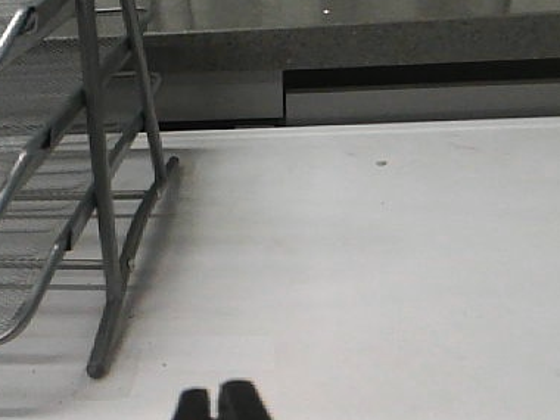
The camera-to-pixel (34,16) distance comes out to thirty-three centimetres.
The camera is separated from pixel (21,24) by thirty-two centimetres.
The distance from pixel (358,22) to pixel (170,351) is thirty-seven centimetres.
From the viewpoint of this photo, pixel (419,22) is sixty-five centimetres away.
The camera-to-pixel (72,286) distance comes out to forty-six centimetres.
